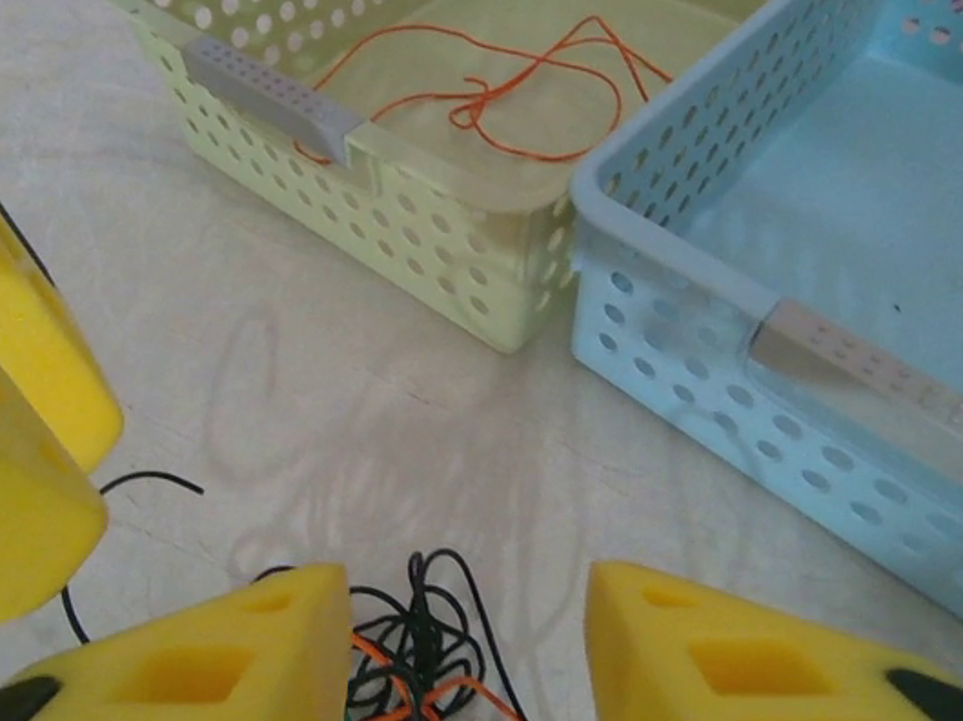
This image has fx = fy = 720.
Q: What's the sideways direction that gets the gripper in line with the green basket @ [255, 4]?
A: left
Q: Would a person carrying the blue basket @ [810, 255] over to the green basket @ [255, 4] have to move it toward the right or the left side of the photo?
A: left
Q: Ignoring left and right, is the green basket @ [255, 4] up or down from the blue basket @ [810, 255] in the picture?
A: up
